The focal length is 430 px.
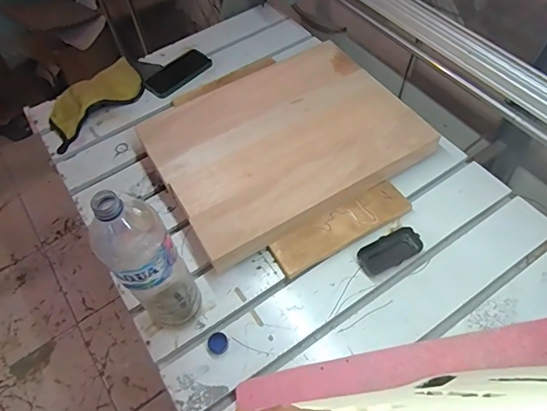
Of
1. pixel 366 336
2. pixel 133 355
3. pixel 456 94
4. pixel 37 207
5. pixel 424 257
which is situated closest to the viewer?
pixel 366 336

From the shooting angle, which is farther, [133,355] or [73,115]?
[133,355]

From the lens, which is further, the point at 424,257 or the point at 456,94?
the point at 456,94

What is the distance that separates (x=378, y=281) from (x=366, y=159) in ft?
0.715

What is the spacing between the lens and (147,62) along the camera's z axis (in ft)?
3.527

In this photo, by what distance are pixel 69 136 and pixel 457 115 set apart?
90.6 centimetres

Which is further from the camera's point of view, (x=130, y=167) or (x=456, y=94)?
(x=456, y=94)

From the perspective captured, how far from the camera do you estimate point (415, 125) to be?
0.807 meters

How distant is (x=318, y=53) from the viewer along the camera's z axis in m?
0.960

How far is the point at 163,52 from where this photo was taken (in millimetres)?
1082

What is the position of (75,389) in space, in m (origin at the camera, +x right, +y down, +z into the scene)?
(-0.651, 0.605, 1.413)

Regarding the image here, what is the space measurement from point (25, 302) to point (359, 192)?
140.4 centimetres

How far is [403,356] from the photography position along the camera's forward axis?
2.089ft

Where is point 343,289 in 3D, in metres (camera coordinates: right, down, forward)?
(0.117, 0.141, 0.717)

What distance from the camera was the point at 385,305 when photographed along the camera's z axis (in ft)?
2.293

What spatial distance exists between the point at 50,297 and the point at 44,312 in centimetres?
5.8

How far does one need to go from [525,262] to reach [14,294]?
1.674 m

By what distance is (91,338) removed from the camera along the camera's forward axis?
149.4 centimetres

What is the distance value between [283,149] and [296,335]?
33.3cm

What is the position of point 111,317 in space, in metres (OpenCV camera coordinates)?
(-0.575, 0.398, 1.528)

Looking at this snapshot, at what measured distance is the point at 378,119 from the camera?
0.827 meters

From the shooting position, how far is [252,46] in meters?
1.082

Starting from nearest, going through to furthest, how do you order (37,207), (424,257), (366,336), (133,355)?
(366,336) < (424,257) < (133,355) < (37,207)
